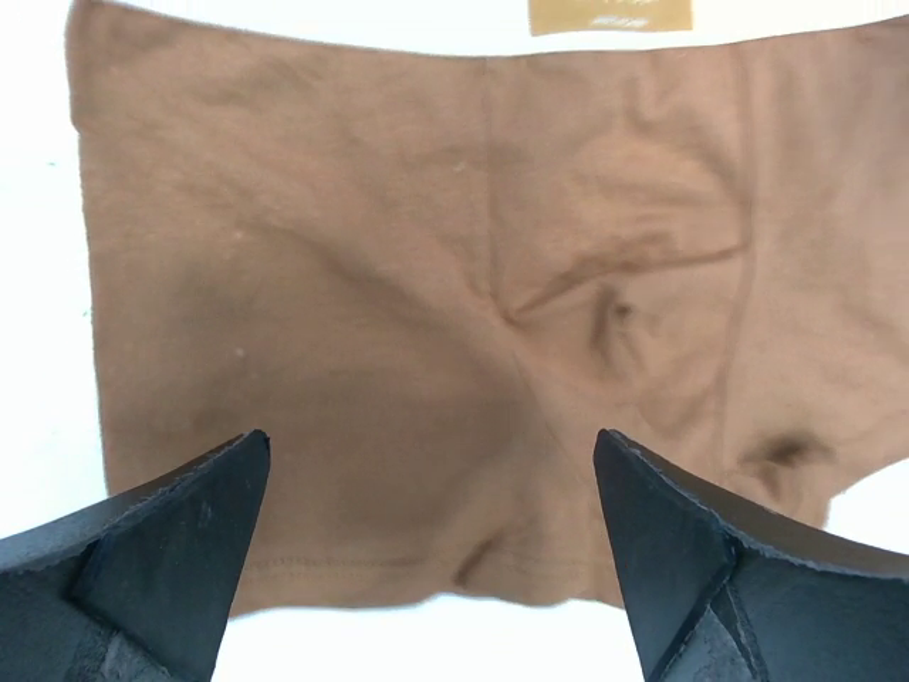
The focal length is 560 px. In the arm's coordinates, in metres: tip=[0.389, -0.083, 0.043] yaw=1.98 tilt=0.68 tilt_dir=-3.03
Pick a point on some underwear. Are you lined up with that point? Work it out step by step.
Underwear: at (431, 269)
Going straight down, the gripper lands at: (412, 399)
Gap right in the picture ≈ 0.006 m
Gap up in the picture ≈ 0.042 m
Picture right, in the arm's axes = (cos(yaw), sin(yaw)) = (cos(1.98), sin(1.98)) = (-0.398, 0.917)
Picture up, in the arm's axes = (-sin(yaw), cos(yaw)) = (-0.917, -0.398)
Move = gap right × picture right + gap up × picture up = 0.006 × (-0.398, 0.917) + 0.042 × (-0.917, -0.398) = (-0.041, -0.011) m
Target = tip + move = (0.389, -0.083) + (-0.041, -0.011) = (0.348, -0.094) m
Length of the move = √((-0.041)² + (-0.011)²) = 0.042 m
Lined up (within 0.02 m)? 0.042 ≥ 0.02, so no
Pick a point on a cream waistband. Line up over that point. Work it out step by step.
Cream waistband: at (431, 27)
Going straight down, the gripper lands at: (412, 399)
Gap right in the picture ≈ 0.006 m
Gap up in the picture ≈ 0.113 m
Picture right, in the arm's axes = (cos(yaw), sin(yaw)) = (cos(1.98), sin(1.98)) = (-0.398, 0.917)
Picture up, in the arm's axes = (-sin(yaw), cos(yaw)) = (-0.917, -0.398)
Move = gap right × picture right + gap up × picture up = 0.006 × (-0.398, 0.917) + 0.113 × (-0.917, -0.398) = (-0.106, -0.039) m
Target = tip + move = (0.389, -0.083) + (-0.106, -0.039) = (0.283, -0.122) m
Length of the move = √((-0.106)² + (-0.039)²) = 0.113 m
Already lined up (within 0.02 m)? 0.113 ≥ 0.02, so no
